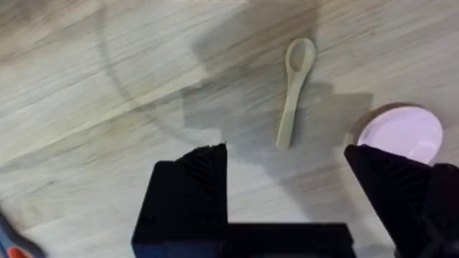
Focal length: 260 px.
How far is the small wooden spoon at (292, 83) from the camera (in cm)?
25.3
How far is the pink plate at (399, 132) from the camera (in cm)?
25.6
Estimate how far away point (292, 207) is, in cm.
31.3
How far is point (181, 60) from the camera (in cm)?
24.5
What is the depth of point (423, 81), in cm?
24.3
